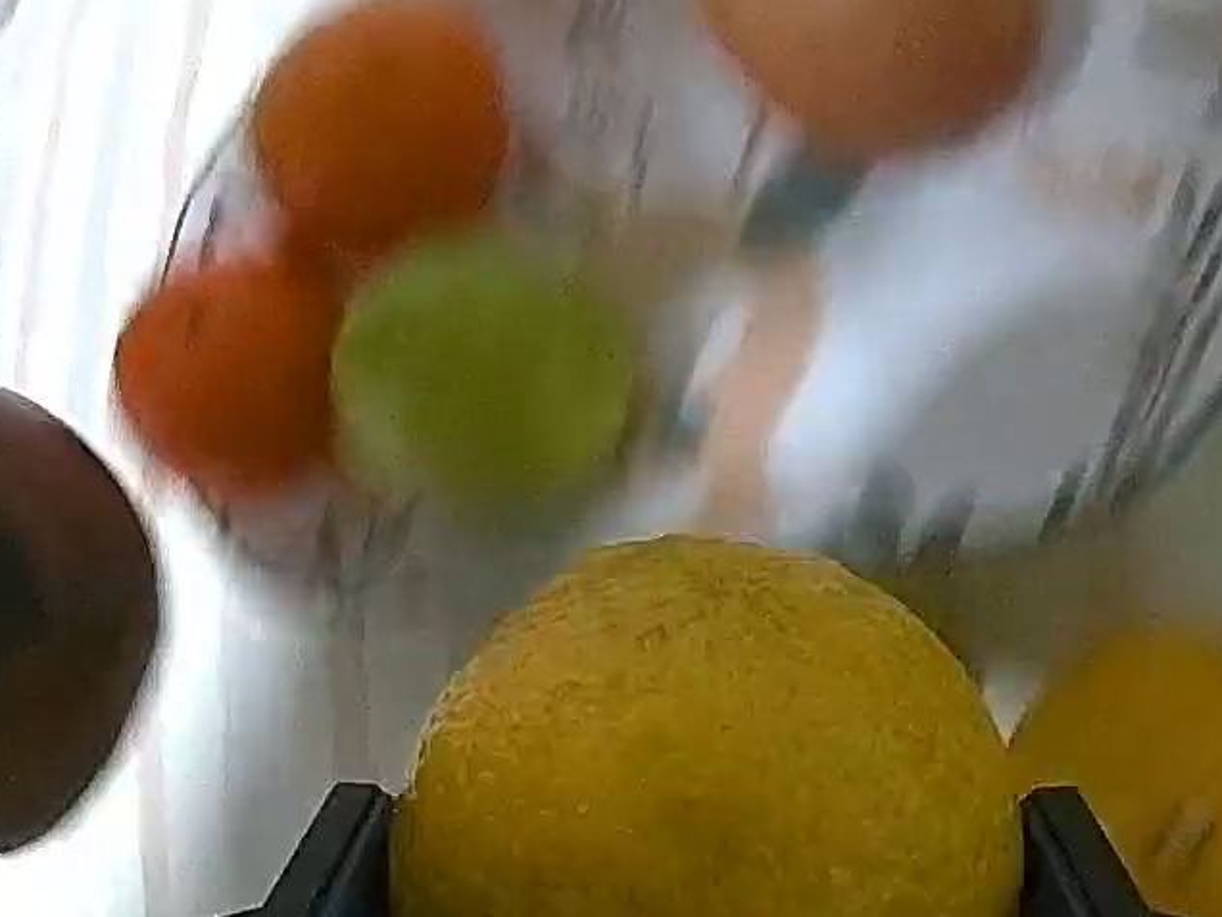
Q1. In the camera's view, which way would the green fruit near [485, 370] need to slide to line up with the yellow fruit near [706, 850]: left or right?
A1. right

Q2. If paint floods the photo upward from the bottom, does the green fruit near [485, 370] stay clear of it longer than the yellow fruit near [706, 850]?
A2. yes

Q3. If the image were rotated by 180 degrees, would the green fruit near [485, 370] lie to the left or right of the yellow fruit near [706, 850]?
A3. right

